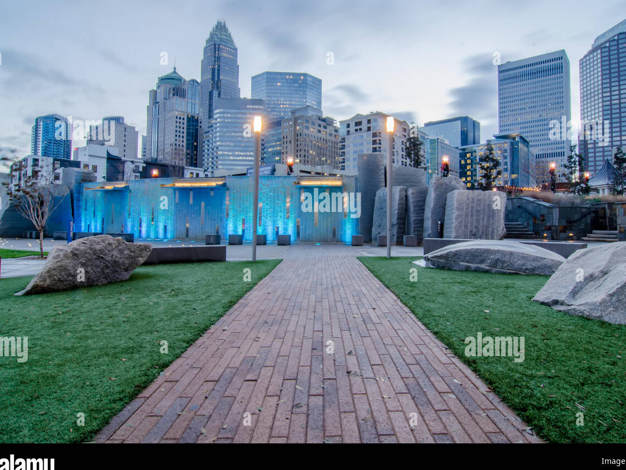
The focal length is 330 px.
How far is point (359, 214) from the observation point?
23609mm

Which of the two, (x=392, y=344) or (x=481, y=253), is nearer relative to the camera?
(x=392, y=344)

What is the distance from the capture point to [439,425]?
88.6 inches

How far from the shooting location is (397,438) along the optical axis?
2126 millimetres

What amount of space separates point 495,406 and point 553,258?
7.97 metres

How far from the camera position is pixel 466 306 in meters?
5.38

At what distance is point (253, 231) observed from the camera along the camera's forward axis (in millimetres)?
12104

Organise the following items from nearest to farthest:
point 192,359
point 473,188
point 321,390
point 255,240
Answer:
point 321,390 < point 192,359 < point 255,240 < point 473,188

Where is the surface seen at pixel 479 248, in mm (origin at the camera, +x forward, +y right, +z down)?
(9182, 4698, 388)

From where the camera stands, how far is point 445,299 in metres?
5.90

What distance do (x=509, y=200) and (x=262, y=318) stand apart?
998 inches

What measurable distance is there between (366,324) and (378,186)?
19.7m

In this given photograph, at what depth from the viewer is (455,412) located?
2.40 m

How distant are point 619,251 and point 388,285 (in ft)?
13.1

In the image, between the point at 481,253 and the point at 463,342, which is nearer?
the point at 463,342

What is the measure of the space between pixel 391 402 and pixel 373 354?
1008 mm

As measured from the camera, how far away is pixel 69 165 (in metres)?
64.8

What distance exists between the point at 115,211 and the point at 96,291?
85.1 ft

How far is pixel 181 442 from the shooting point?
212 cm

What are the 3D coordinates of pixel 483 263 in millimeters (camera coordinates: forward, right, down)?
(8999, 4727, 778)

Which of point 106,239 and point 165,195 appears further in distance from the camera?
point 165,195

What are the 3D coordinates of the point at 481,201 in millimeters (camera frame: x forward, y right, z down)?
(16248, 8418, -1667)
